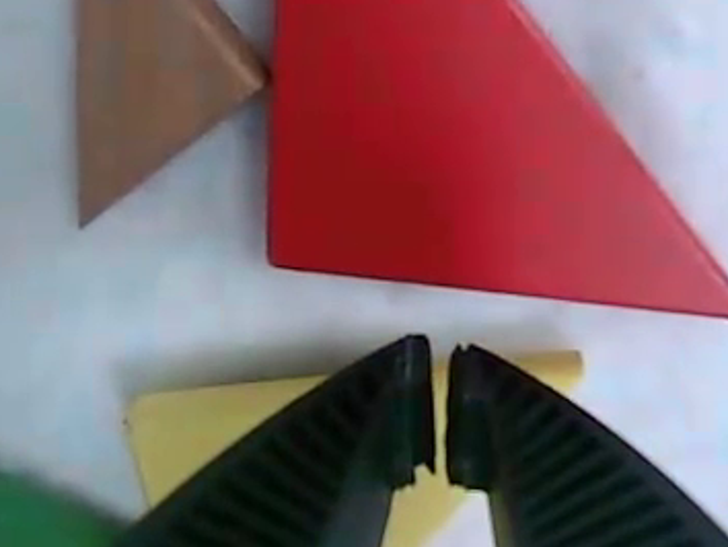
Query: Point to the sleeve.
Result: I can't tell, because I don't see any sleeve.
Query: How far from the camera would you say the surface at <377, 3> is?
Result: 11.2 cm.
Query: Give the pixel coordinates of a red triangle.
Result: <434, 112>
Query: the depth at the surface at <9, 151>?
Result: 13.5 cm.
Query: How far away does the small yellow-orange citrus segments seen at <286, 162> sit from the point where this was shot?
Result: I don't see any small yellow-orange citrus segments in this image.
